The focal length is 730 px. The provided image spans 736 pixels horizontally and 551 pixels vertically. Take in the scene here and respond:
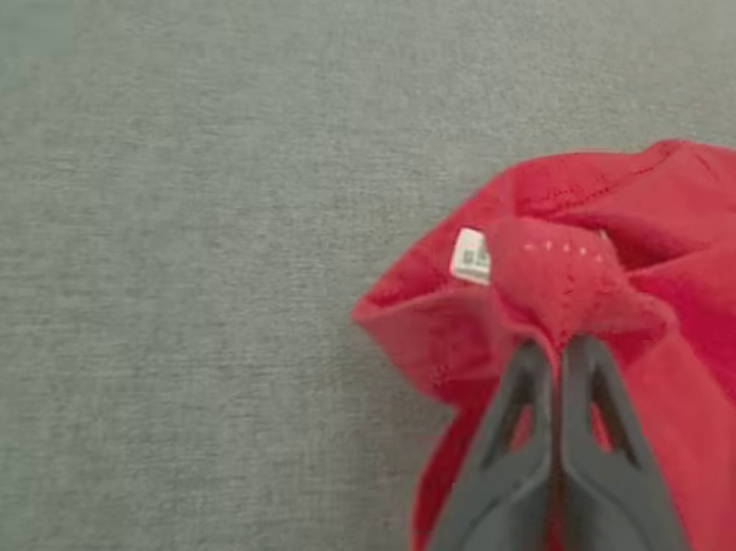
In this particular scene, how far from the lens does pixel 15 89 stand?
0.727ft

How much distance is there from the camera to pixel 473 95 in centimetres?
23.7

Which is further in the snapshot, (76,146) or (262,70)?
(262,70)

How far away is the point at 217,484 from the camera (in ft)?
0.520

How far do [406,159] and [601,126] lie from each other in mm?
70

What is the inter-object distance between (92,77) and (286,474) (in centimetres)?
13.2

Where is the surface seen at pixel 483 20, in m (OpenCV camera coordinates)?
(0.042, -0.095, 0.268)

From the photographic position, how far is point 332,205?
203 mm

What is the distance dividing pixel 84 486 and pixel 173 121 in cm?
10.3

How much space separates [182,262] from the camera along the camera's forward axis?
18.9 centimetres

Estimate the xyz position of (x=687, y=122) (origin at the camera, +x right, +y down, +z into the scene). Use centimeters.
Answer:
(11.2, -5.5, 24.2)

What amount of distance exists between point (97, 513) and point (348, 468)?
48mm

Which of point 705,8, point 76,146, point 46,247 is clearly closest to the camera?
point 46,247

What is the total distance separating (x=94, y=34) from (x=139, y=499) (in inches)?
5.77

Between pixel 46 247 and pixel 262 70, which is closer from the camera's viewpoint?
pixel 46 247

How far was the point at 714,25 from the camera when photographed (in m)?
0.295

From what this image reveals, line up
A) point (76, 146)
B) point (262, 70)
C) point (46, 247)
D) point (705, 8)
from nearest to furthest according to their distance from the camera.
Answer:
1. point (46, 247)
2. point (76, 146)
3. point (262, 70)
4. point (705, 8)

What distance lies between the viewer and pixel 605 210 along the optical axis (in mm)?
173

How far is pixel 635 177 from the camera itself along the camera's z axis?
0.605ft

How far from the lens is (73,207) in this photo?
0.197 meters

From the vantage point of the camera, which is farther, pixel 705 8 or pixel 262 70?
pixel 705 8

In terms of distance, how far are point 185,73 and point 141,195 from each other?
0.163ft

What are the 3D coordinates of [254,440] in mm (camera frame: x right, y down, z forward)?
(-23, 35, 164)
